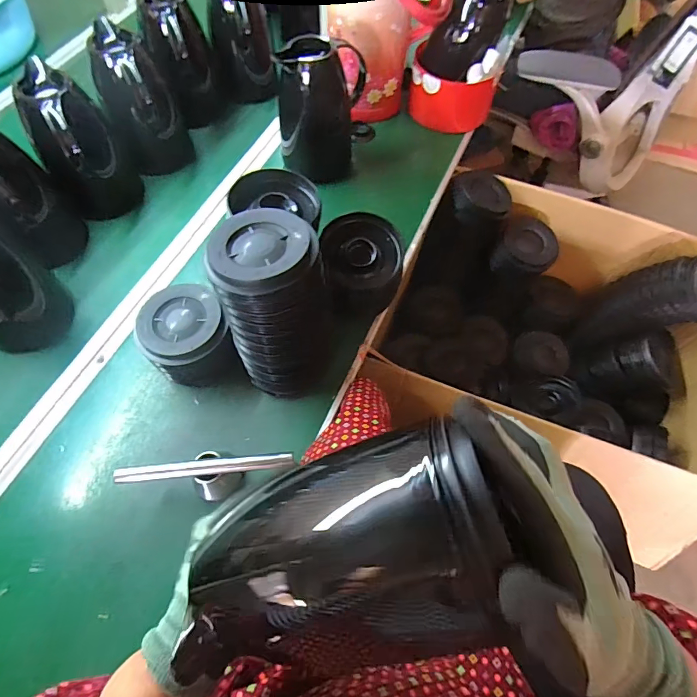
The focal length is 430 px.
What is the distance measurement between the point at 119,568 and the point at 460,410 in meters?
0.485

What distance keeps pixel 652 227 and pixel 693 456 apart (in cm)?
44.3

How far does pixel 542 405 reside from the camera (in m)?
0.856

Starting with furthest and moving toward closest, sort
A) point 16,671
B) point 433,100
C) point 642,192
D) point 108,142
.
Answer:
point 642,192
point 433,100
point 108,142
point 16,671

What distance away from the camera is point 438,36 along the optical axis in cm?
82.5

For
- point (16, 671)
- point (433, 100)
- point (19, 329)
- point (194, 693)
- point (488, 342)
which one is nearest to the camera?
point (194, 693)

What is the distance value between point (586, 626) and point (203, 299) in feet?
1.742

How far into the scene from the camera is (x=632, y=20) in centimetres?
160.5

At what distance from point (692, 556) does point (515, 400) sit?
858 mm

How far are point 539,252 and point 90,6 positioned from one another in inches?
46.79

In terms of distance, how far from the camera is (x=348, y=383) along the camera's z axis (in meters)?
0.622

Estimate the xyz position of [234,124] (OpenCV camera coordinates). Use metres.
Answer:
(-0.239, -0.471, 0.898)

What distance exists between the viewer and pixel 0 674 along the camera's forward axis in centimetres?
45.9

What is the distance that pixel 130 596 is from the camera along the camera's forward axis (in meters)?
0.497

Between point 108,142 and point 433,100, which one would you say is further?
point 433,100

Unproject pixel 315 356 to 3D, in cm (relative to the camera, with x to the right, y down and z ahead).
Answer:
(-4.8, 1.2, 62.2)

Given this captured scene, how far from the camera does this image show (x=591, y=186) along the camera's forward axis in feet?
4.328

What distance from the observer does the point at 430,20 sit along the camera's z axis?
0.744 metres

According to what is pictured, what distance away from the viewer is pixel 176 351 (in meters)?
0.539

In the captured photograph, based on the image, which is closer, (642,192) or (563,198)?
(563,198)

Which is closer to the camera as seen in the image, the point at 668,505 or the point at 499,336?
the point at 668,505

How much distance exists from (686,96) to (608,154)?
3.371 ft

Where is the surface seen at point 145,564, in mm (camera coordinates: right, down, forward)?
(-243, 258, 511)
